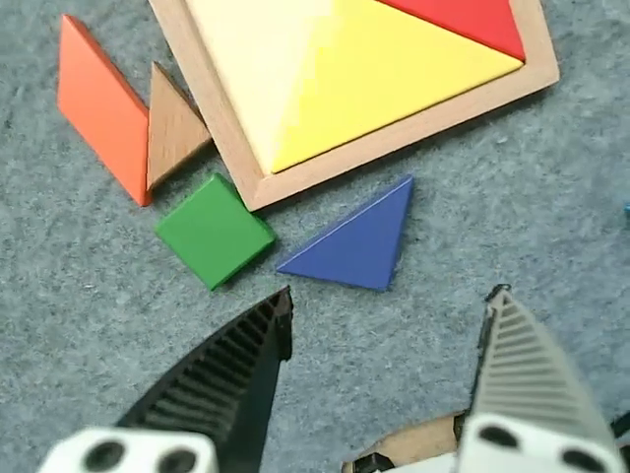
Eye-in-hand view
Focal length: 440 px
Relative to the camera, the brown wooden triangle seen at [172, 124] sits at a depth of 0.17 meters.
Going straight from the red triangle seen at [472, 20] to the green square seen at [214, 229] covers 0.12 meters.
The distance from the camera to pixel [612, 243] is 0.17 meters.
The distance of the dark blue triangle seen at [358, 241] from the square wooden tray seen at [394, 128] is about 0.04 meters.
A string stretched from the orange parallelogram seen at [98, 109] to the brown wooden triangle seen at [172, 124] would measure 0.03 meters.
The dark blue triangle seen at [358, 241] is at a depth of 0.17 meters.
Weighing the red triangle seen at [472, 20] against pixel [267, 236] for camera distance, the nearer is the red triangle seen at [472, 20].
